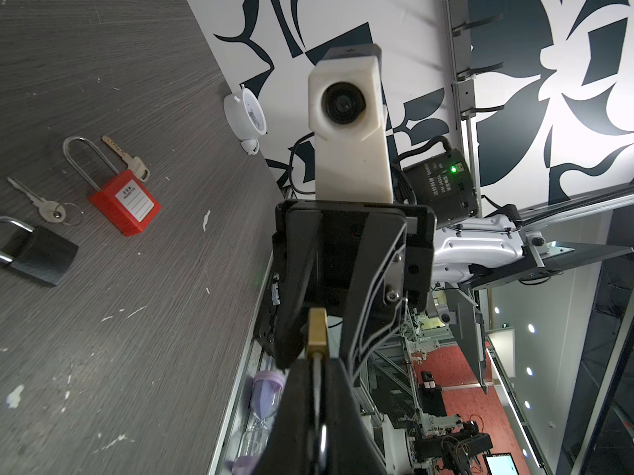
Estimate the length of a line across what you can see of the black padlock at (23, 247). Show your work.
Physical size ≈ 2.9 cm
Opposite edges: (13, 269), (33, 227)
Apparent size = √((33 − 13)² + (269 − 227)²) = 47 px
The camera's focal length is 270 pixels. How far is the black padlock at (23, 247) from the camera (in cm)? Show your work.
Distance = focal length × physical size / apparent size = 270 × 2.9 / 47 = 16.7 cm
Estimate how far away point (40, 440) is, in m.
0.171
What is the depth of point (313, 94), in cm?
13.8
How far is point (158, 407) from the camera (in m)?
0.247
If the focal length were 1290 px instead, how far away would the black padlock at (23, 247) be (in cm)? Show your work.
Distance = focal length × physical size / apparent size = 1290 × 2.9 / 47 = 79.6 cm
